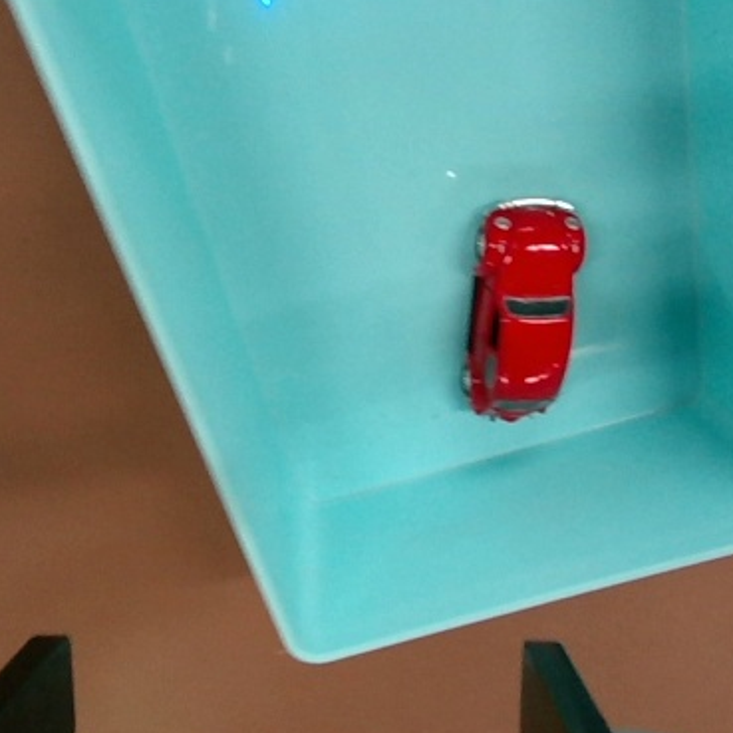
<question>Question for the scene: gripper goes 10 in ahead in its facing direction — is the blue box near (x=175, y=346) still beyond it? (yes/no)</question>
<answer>No.</answer>
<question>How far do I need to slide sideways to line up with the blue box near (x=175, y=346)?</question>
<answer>It comes to 4.9 cm to the left.</answer>
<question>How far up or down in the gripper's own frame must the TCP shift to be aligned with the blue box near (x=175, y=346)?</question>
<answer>Shift 5.9 cm up.</answer>
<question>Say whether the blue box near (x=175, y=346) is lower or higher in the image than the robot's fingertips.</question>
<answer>The blue box near (x=175, y=346) is higher in the image.</answer>
